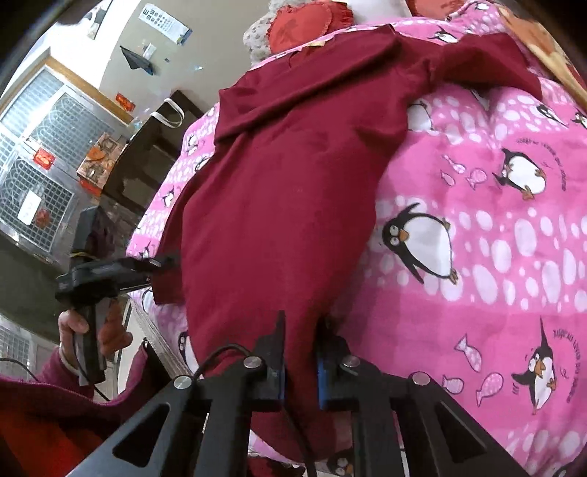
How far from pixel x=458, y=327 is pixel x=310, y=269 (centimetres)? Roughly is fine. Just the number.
9
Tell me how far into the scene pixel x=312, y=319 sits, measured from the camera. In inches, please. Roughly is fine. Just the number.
4
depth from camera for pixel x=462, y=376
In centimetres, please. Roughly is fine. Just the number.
8
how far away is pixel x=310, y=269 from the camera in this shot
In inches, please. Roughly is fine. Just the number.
4
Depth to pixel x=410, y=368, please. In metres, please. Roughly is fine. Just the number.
0.10
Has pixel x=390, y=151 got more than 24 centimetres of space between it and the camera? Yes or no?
no
